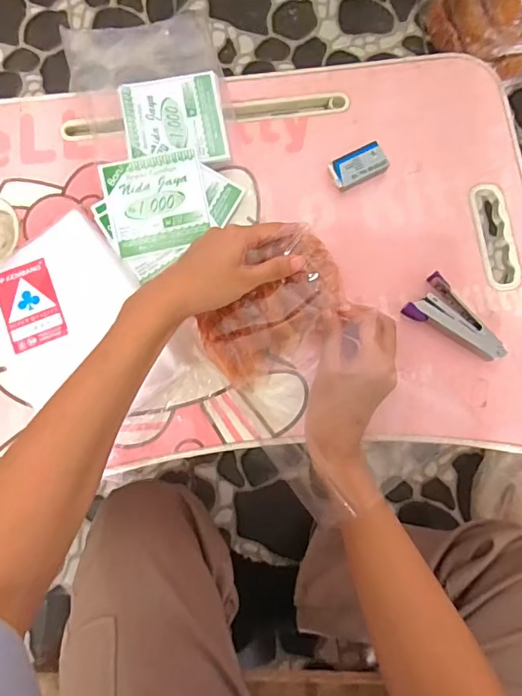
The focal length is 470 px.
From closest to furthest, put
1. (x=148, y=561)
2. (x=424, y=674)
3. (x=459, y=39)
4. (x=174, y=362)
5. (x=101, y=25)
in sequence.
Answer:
(x=424, y=674)
(x=174, y=362)
(x=148, y=561)
(x=459, y=39)
(x=101, y=25)

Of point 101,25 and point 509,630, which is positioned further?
point 101,25

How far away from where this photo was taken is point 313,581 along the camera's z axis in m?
0.55

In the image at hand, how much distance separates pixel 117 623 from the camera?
422 millimetres

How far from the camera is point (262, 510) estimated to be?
0.63 metres

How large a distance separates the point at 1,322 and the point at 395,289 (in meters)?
0.35

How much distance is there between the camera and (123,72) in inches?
27.59

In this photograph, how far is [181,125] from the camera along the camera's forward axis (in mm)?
437

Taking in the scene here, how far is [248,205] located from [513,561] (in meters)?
0.42

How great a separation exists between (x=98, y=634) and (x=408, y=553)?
11.04 inches

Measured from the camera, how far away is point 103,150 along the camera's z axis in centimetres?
44.0

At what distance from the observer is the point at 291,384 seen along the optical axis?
0.42 m

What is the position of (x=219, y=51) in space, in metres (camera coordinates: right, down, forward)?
(-0.064, -0.462, 0.722)

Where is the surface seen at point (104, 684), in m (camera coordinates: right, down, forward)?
(-0.130, 0.279, 0.400)

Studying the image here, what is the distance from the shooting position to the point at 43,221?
0.43 meters

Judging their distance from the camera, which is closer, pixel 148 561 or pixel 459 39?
pixel 148 561

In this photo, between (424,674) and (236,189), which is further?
(236,189)

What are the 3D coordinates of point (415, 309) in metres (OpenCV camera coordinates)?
(0.135, -0.034, 0.411)

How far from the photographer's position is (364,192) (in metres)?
0.45

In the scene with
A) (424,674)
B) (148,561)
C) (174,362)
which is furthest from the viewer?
(148,561)

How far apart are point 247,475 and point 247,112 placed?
442mm

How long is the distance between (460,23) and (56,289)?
65.3 centimetres

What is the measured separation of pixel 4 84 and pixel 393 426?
75.0 centimetres
